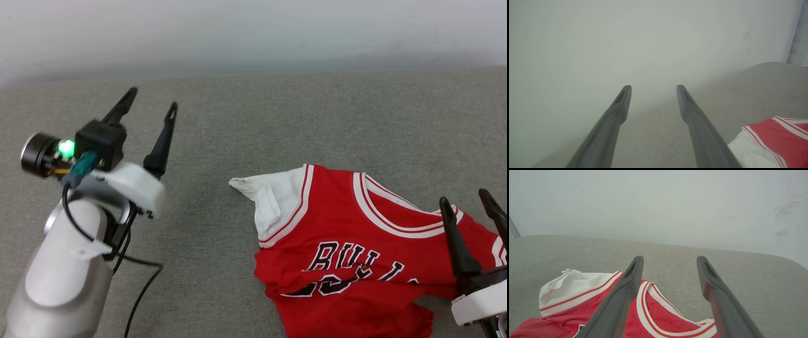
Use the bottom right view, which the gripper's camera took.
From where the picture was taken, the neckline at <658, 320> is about 22 centimeters away.
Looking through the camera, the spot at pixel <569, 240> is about 53 centimeters away.
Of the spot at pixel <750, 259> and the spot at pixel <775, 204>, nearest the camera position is the spot at pixel <750, 259>.
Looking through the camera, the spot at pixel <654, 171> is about 51 centimeters away.
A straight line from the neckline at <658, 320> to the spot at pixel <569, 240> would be 48 centimeters long.
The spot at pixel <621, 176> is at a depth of 55 centimeters.
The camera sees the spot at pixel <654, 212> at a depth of 59 centimeters.
